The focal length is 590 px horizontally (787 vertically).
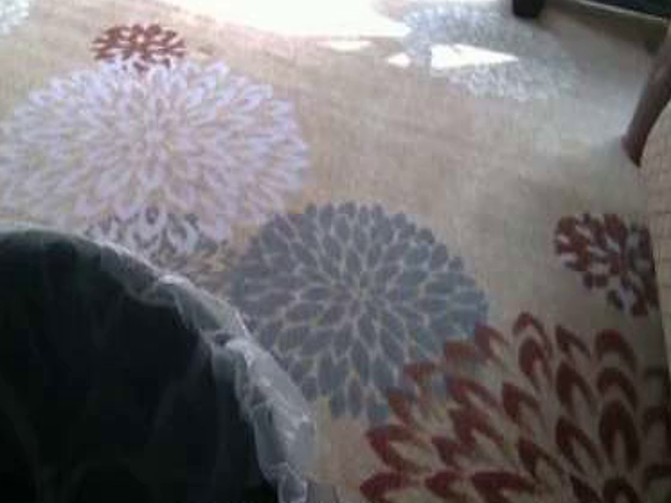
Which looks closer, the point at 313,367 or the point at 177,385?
the point at 177,385

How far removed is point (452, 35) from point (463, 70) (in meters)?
0.171

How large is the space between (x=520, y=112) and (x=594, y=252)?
0.383m

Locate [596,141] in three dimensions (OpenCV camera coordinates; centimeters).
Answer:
(51.5, -16.2, 127.3)

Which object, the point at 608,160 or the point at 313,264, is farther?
the point at 608,160

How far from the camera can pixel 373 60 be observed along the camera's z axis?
1.410 metres

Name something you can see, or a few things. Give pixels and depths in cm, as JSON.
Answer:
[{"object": "thin plastic liner", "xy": [209, 320], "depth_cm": 22.1}]

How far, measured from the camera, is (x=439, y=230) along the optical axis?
3.266 feet

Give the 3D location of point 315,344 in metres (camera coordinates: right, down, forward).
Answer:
(-0.027, 0.093, 0.782)

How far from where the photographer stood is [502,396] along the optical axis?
77.2 centimetres

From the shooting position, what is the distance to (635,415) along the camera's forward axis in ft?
2.579

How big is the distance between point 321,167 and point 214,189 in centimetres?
19.8

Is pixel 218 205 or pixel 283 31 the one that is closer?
pixel 218 205

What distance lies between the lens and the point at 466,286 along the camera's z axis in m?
0.910

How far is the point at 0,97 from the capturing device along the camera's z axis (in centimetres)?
109.3

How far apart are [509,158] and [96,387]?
1.063m

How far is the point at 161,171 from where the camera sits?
0.998 m

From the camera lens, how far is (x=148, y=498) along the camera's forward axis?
0.228 metres
